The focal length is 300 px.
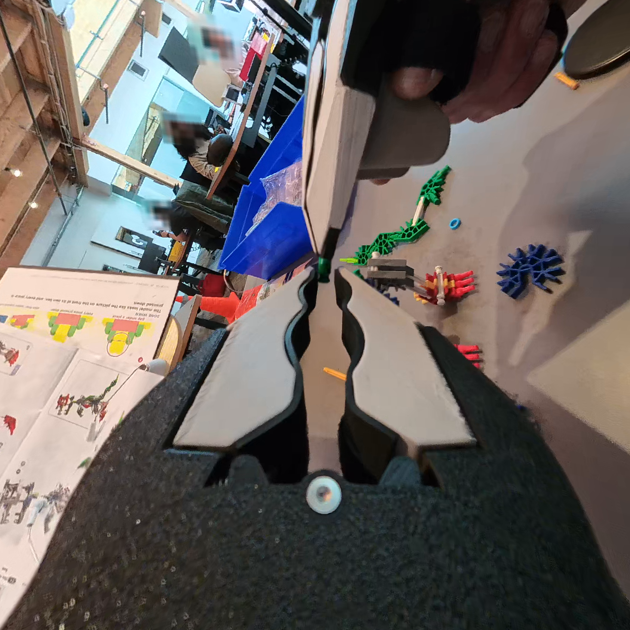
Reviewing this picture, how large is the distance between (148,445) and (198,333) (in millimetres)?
5260

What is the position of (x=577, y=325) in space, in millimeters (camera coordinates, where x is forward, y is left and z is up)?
(164, -149, -6)

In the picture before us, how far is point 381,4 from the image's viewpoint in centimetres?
8.8

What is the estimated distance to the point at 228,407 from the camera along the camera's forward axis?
0.073m

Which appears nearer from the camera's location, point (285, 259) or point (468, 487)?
point (468, 487)

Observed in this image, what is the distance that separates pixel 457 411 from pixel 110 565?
6.8 cm

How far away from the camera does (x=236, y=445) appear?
0.065 meters

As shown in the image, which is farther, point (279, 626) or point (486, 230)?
point (486, 230)

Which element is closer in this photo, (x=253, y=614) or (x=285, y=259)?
(x=253, y=614)

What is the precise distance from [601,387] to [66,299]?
545 mm

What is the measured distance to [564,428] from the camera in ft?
0.514

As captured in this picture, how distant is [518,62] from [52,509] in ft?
1.651

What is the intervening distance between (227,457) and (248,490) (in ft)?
0.040

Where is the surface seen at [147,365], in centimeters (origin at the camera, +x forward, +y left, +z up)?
(33.8, 17.9, -5.3)

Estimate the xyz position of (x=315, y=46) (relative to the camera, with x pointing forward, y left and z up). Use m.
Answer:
(0.145, -0.001, 0.134)

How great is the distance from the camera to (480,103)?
0.141m

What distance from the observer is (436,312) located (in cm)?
25.0

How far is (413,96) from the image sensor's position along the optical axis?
0.110 meters

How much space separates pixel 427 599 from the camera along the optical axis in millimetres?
41

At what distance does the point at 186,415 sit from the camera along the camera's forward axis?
0.072 metres

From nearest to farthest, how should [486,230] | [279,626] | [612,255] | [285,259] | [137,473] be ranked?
1. [279,626]
2. [137,473]
3. [612,255]
4. [486,230]
5. [285,259]

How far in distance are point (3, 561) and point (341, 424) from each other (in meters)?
0.349

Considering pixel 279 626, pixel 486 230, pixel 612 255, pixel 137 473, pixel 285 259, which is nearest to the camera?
pixel 279 626
